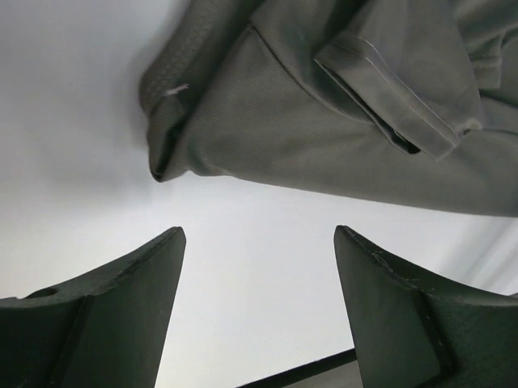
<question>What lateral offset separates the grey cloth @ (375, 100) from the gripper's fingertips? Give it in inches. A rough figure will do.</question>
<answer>2 inches to the right</answer>
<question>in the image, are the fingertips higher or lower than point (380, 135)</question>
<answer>lower</answer>
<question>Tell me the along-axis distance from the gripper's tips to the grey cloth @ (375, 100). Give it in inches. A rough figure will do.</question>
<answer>2 inches</answer>
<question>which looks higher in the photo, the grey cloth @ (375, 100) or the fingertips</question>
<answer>the grey cloth @ (375, 100)</answer>
